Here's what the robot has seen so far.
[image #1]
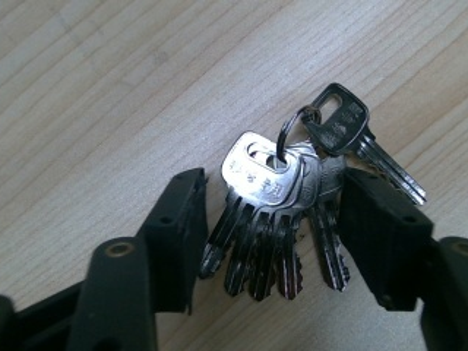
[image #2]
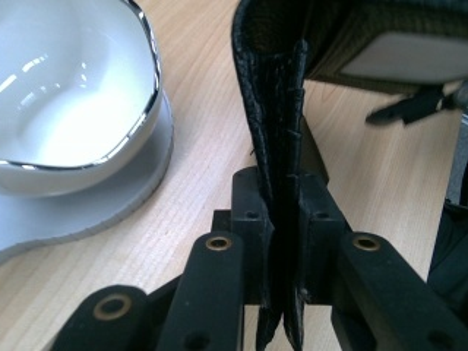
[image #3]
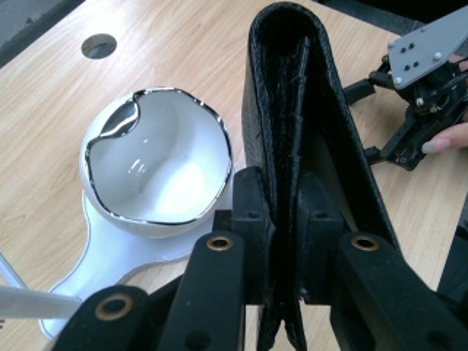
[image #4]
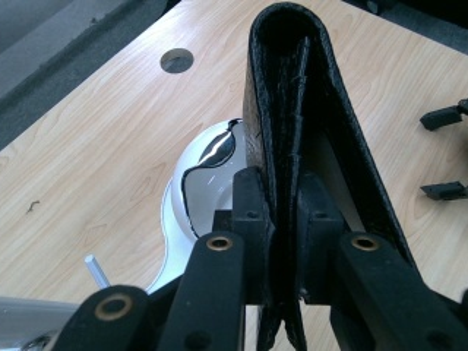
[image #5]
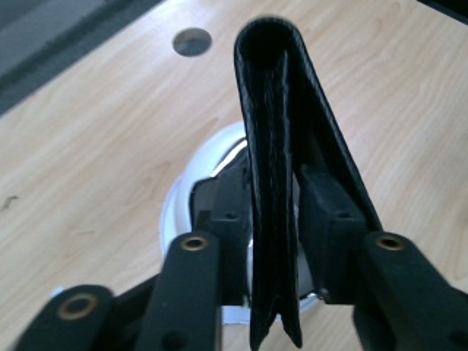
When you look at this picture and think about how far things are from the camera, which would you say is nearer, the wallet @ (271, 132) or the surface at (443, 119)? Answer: wallet @ (271, 132)
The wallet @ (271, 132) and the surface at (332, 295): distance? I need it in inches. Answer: 1.9
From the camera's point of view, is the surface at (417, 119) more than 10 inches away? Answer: Yes.
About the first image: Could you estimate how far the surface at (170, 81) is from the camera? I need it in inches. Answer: 4.5
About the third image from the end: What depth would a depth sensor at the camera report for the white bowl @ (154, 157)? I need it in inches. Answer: 13.8
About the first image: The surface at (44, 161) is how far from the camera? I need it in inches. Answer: 4.5
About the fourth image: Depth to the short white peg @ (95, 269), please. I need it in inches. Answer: 9.4
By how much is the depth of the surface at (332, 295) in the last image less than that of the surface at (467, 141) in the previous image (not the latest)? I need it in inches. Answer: 12.0
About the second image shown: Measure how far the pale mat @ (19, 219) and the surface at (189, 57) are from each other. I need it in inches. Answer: 7.4
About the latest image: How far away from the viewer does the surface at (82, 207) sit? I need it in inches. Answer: 12.4
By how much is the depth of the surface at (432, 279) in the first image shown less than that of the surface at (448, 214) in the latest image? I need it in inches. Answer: 9.1
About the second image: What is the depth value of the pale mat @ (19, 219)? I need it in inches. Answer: 8.0
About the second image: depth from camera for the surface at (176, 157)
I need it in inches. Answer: 9.9
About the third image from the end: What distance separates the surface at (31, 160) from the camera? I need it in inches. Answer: 14.8
